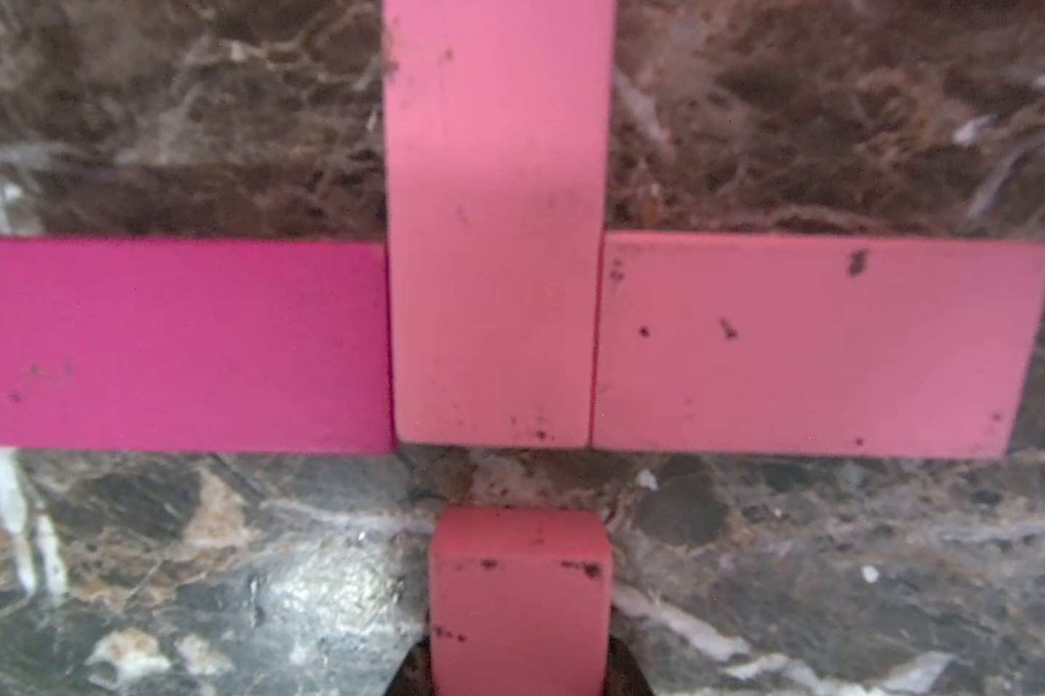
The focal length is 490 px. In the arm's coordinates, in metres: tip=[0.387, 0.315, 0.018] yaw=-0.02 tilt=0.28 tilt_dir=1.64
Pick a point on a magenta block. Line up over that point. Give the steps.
Magenta block: pixel (175, 345)
Going straight down, the gripper lands at: (515, 662)
Gap right in the picture ≈ -0.048 m
Gap up in the picture ≈ 0.058 m
Picture right, in the arm's axes = (cos(yaw), sin(yaw)) = (cos(-0.02), sin(-0.02)) = (1.000, -0.020)
Picture up, in the arm's axes = (-sin(yaw), cos(yaw)) = (0.020, 1.000)
Move = gap right × picture right + gap up × picture up = -0.048 × (1.000, -0.020) + 0.058 × (0.020, 1.000) = (-0.047, 0.059) m
New position = tip + move = (0.387, 0.315) + (-0.047, 0.059) = (0.340, 0.374) m
Distance to move = √((-0.047)² + 0.059²) = 0.075 m
Already lined up (within 0.02 m)? 0.075 ≥ 0.02, so no
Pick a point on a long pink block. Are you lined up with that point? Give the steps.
Long pink block: pixel (497, 190)
Going straight down, the gripper lands at: (515, 662)
Gap right in the picture ≈ -0.003 m
Gap up in the picture ≈ 0.078 m
Picture right, in the arm's axes = (cos(yaw), sin(yaw)) = (cos(-0.02), sin(-0.02)) = (1.000, -0.020)
Picture up, in the arm's axes = (-sin(yaw), cos(yaw)) = (0.020, 1.000)
Move = gap right × picture right + gap up × picture up = -0.003 × (1.000, -0.020) + 0.078 × (0.020, 1.000) = (-0.001, 0.078) m
New position = tip + move = (0.387, 0.315) + (-0.001, 0.078) = (0.386, 0.393) m
Distance to move = √((-0.001)² + 0.078²) = 0.078 m
Lined up (within 0.02 m)? 0.078 ≥ 0.02, so no
